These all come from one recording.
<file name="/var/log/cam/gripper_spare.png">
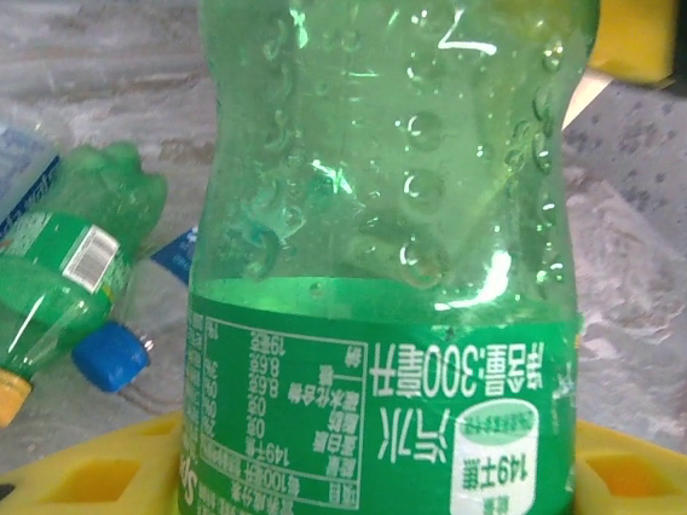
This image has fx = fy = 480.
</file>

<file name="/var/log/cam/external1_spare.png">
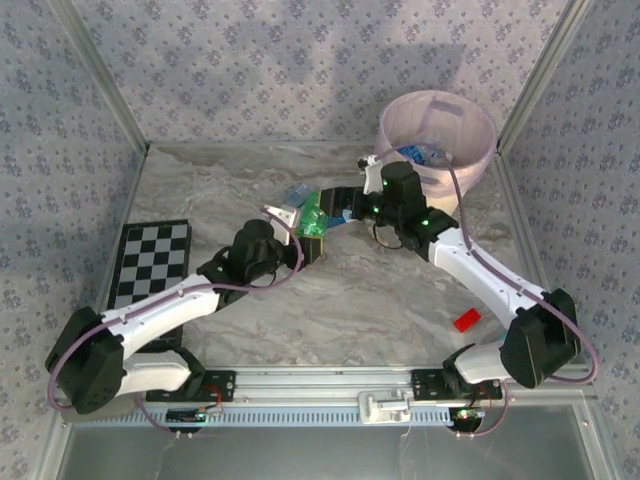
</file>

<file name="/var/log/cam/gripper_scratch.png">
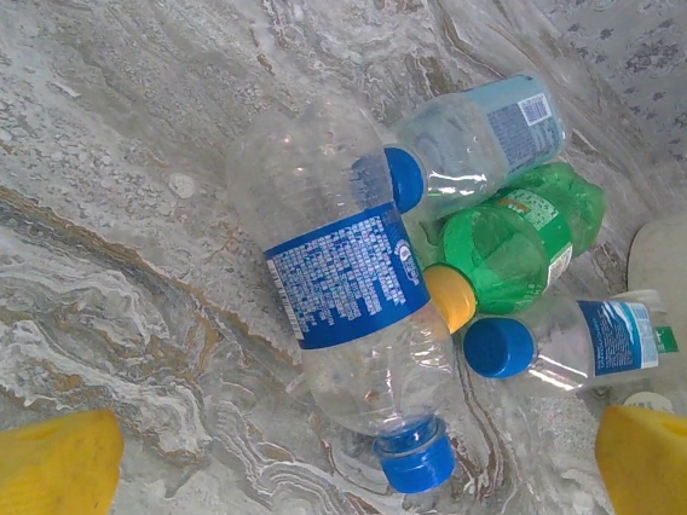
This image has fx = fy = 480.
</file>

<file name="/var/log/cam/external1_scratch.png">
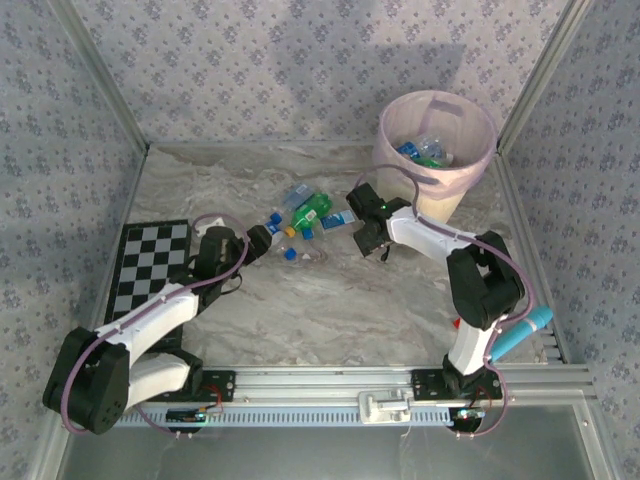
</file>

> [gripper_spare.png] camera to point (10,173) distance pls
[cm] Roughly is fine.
25 centimetres
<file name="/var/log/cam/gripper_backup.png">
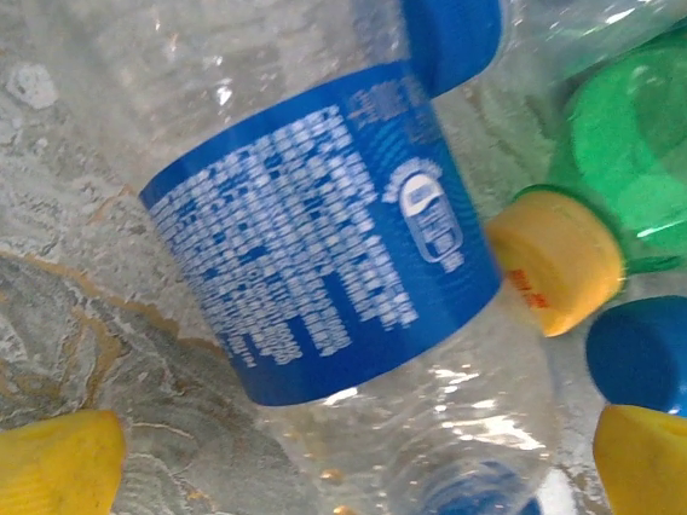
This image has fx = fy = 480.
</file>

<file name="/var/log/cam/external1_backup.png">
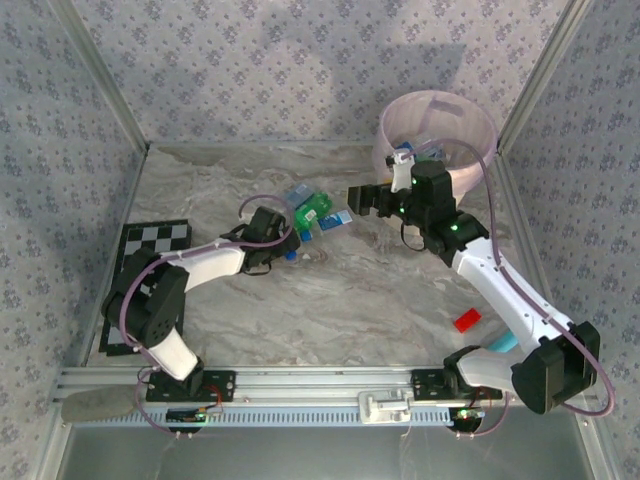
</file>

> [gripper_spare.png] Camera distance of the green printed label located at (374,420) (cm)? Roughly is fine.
5 centimetres
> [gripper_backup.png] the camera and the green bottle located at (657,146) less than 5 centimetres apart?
No
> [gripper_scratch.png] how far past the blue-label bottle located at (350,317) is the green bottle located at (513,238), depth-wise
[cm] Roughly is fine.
6 centimetres
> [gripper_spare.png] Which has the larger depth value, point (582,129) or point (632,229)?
Point (582,129)
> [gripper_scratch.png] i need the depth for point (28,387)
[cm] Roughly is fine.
15 centimetres
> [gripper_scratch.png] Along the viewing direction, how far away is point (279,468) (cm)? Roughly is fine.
19 centimetres
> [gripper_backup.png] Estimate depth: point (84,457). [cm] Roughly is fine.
8 centimetres
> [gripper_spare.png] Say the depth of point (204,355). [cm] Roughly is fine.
6 centimetres
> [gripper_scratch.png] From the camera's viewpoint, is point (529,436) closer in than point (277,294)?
No
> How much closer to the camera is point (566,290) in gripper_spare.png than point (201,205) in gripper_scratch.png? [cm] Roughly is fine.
13 centimetres
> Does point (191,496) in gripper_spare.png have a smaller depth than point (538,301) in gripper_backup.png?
Yes
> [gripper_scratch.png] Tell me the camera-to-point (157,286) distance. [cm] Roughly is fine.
18 centimetres
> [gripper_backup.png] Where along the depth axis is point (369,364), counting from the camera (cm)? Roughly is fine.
7 centimetres
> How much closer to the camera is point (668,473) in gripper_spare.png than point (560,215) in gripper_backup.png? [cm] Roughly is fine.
4 centimetres
